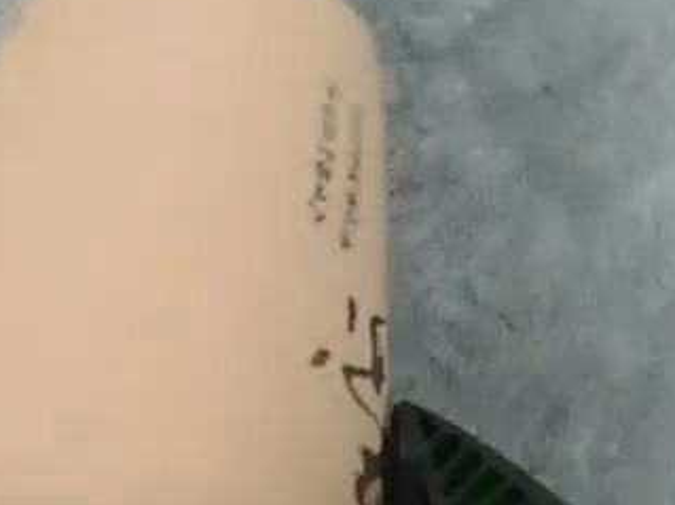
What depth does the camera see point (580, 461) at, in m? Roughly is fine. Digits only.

0.18

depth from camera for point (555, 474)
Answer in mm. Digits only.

176

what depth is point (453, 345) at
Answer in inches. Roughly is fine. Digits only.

7

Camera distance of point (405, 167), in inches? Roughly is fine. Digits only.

7

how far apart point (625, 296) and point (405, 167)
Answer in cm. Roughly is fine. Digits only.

5

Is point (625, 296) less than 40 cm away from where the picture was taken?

Yes

